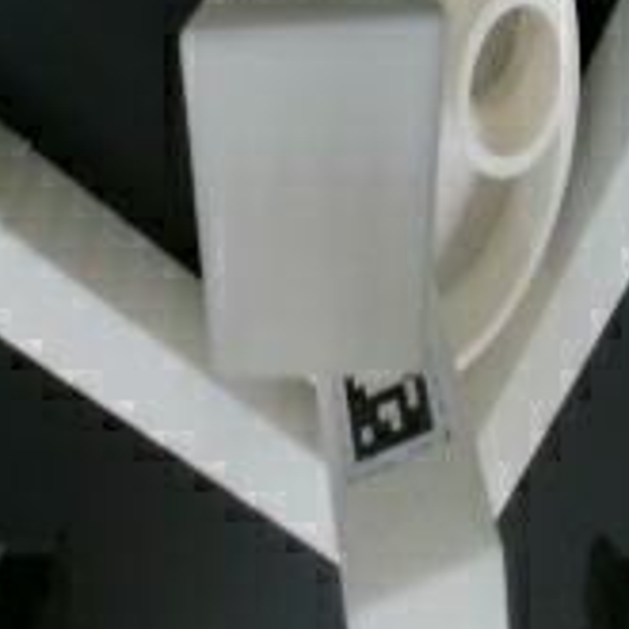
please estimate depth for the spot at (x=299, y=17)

8.2 cm

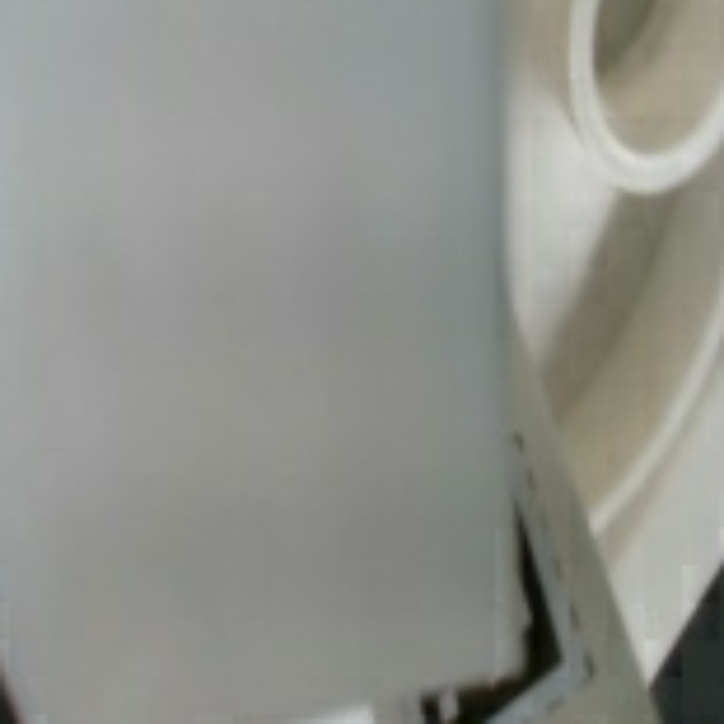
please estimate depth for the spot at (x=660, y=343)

14.3 cm

